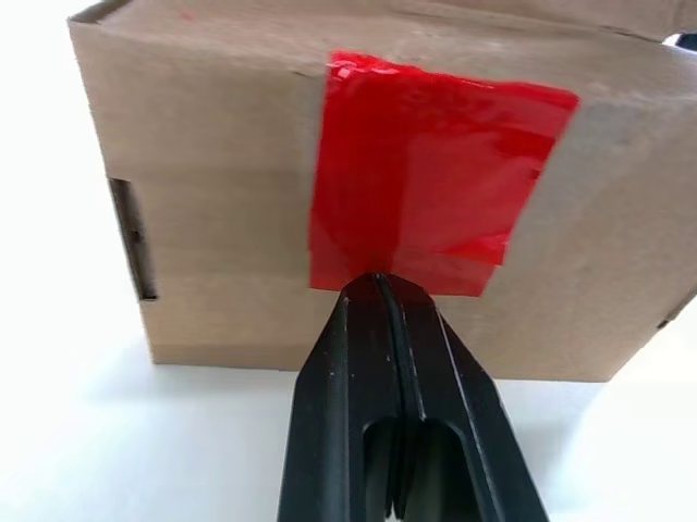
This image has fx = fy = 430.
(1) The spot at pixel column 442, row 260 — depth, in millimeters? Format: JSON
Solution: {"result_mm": 93}
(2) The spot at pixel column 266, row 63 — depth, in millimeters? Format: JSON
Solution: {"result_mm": 67}
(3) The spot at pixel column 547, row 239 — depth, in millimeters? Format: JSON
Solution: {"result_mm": 92}
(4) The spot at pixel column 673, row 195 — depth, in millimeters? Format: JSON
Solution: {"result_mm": 88}
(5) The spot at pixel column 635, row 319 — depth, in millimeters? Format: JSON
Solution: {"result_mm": 115}
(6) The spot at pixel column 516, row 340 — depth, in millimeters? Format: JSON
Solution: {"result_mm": 115}
